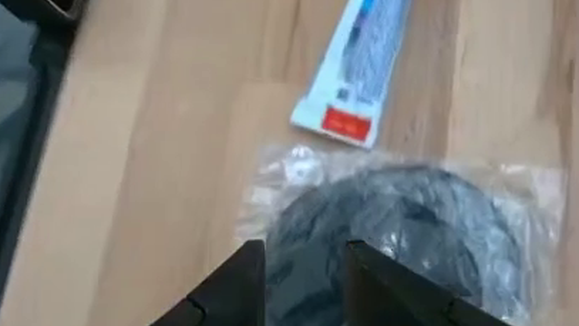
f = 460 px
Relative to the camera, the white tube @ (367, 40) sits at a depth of 7.5 inches.
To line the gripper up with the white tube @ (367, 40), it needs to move 1.4 inches to the right.
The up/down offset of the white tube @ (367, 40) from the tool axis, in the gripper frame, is 1.7 inches up.
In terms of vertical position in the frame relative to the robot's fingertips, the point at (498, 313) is further down.
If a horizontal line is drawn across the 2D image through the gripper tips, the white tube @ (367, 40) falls above it.
